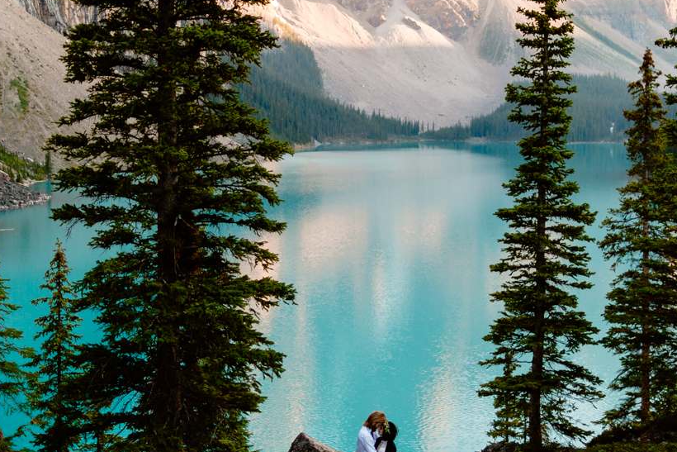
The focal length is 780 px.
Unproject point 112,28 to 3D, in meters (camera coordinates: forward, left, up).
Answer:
(14.89, 4.36, 3.84)

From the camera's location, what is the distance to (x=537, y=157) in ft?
72.5

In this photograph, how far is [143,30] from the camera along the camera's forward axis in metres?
15.0

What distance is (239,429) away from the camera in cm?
1615

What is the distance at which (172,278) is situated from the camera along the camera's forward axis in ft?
49.6

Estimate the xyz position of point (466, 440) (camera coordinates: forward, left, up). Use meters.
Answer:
(36.53, -5.91, -9.75)

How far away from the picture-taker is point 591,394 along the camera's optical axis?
925 inches

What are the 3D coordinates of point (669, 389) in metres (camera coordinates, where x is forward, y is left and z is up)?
(25.56, -10.73, -5.24)

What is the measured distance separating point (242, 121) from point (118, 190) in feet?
8.73

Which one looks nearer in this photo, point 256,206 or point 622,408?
point 256,206

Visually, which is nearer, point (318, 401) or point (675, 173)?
point (675, 173)

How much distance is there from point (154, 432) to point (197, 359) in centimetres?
153

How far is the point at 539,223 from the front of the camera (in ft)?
73.5

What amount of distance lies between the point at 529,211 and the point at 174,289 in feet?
36.8

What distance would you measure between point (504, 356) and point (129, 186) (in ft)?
47.0

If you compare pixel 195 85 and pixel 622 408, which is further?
pixel 622 408

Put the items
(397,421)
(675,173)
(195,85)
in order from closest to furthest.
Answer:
(195,85)
(675,173)
(397,421)

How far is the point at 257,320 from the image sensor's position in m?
15.4

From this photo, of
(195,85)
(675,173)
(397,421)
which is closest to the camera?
(195,85)

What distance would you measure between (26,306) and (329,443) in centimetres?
3308

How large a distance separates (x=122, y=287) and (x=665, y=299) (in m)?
16.5

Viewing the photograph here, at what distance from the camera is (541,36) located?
874 inches

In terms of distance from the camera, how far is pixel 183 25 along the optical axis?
17.1 metres
